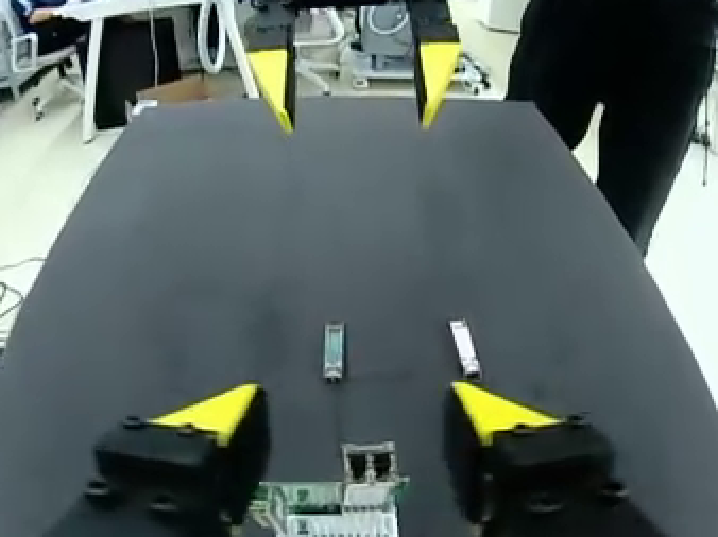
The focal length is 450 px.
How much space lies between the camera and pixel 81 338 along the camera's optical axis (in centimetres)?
36.1

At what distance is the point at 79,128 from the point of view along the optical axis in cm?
221.4

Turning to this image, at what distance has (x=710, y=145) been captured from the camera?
7.397 feet

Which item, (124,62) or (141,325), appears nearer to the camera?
(141,325)

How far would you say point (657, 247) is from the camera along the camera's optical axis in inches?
62.65

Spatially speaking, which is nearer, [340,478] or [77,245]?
[340,478]

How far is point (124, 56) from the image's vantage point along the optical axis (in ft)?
6.446

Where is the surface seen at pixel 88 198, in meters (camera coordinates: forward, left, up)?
(0.503, 0.353, 0.084)

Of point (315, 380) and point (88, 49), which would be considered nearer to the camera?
point (315, 380)

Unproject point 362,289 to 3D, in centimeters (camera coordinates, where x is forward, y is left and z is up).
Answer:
(41.0, -0.3, -1.9)

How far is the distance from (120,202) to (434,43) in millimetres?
450

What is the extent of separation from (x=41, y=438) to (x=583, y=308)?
49.8 centimetres

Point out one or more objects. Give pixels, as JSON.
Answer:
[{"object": "network port", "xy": [370, 470]}]

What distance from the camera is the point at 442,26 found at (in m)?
0.198

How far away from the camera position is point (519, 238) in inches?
17.89

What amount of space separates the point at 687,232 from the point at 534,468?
217.0 cm

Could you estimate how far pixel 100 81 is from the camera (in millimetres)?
2017

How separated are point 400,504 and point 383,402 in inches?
3.24
